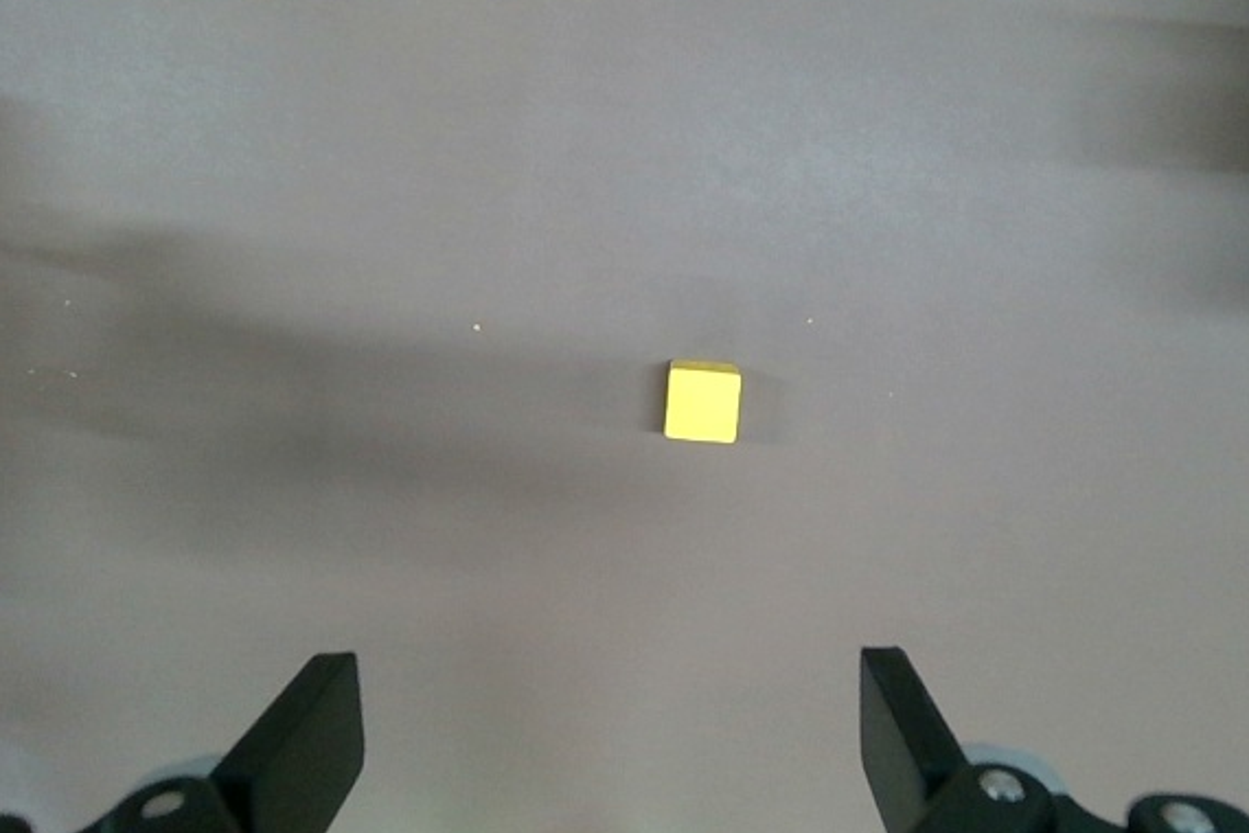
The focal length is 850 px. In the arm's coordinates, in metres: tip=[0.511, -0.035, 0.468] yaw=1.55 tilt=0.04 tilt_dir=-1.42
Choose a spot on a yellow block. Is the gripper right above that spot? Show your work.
Yellow block: pixel (702, 391)
Where the gripper would land: (673, 358)
Gap right in the image ≈ 0.020 m
Gap up in the image ≈ -0.019 m
Image right, in the arm's axes = (cos(yaw), sin(yaw)) = (cos(1.55), sin(1.55)) = (0.021, 1.000)
Image up, in the arm's axes = (-sin(yaw), cos(yaw)) = (-1.000, 0.021)
Move = gap right · image right + gap up · image up = 0.020 · (0.021, 1.000) + (-0.019) · (-1.000, 0.021) = (0.019, 0.020) m
Goal = tip + move = (0.511, -0.035) + (0.019, 0.020) = (0.530, -0.015) m
Distance to move = √(0.019² + 0.020²) = 0.028 m
Lined up (within 0.02 m)? 0.028 ≥ 0.02, so no
